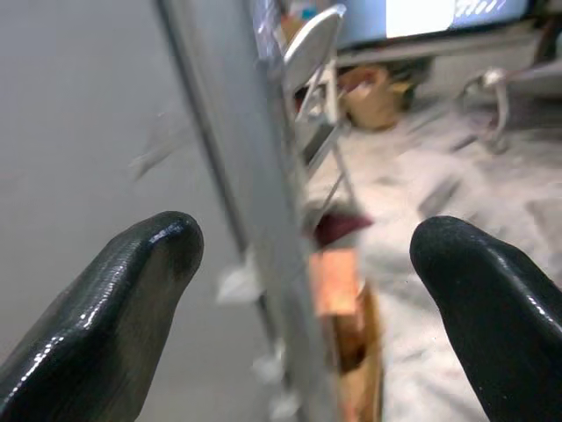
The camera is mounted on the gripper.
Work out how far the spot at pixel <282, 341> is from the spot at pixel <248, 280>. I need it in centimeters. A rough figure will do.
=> 9 cm.
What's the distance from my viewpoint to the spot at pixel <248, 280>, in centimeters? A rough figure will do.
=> 29 cm.
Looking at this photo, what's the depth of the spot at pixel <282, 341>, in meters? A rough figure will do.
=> 0.34 m.
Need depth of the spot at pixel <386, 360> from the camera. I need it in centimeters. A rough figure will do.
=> 89 cm.
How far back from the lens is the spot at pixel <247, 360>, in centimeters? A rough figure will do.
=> 36 cm.
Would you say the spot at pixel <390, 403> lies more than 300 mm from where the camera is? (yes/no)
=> Yes.
